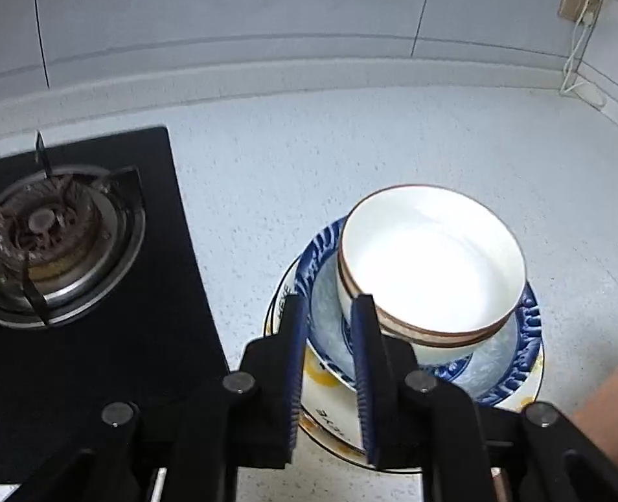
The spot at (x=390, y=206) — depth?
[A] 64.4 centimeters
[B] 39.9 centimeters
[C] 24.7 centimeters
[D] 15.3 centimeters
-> C
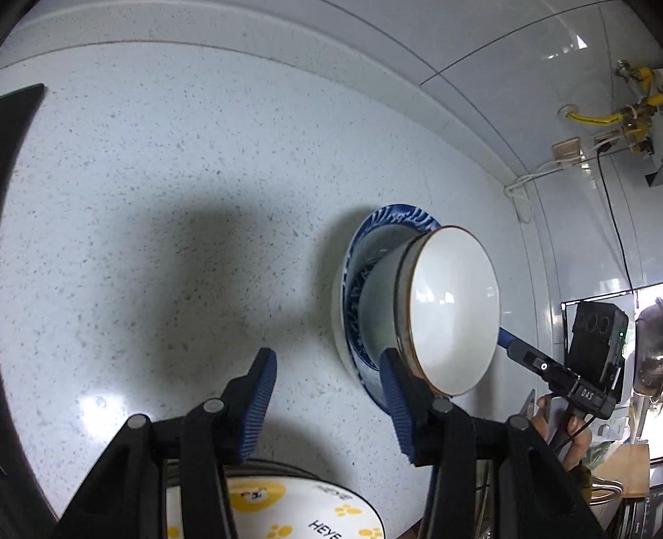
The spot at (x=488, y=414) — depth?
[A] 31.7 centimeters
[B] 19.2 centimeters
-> A
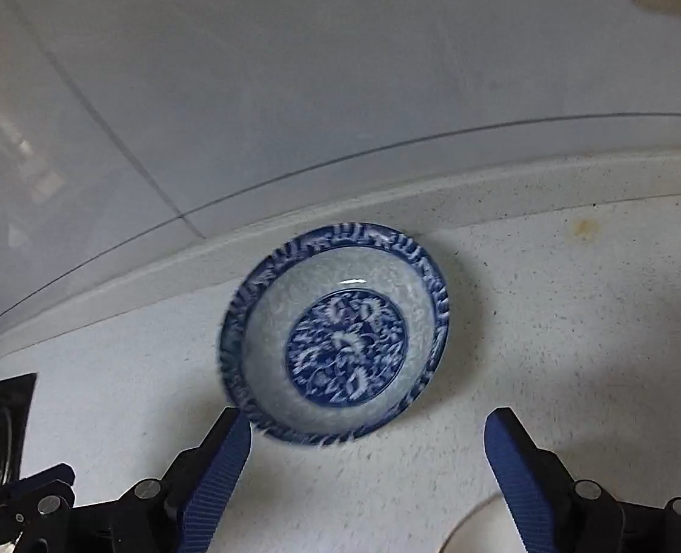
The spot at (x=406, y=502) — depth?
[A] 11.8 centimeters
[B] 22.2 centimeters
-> B
